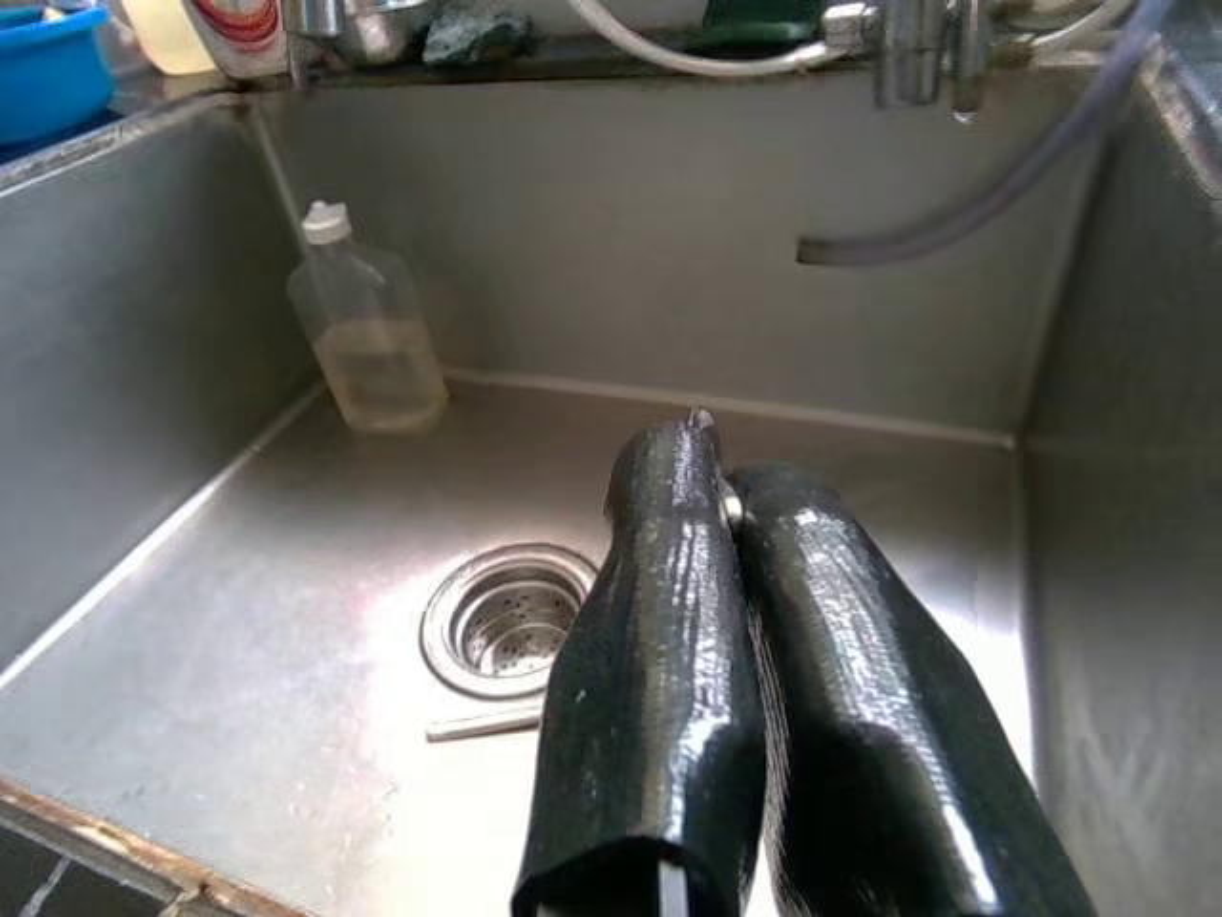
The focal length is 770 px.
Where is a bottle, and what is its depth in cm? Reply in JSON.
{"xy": [350, 291], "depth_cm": 51.0}
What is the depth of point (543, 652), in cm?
43.5
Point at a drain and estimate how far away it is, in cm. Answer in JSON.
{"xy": [499, 619], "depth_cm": 44.8}
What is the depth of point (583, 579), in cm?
44.8
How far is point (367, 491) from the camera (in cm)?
53.3
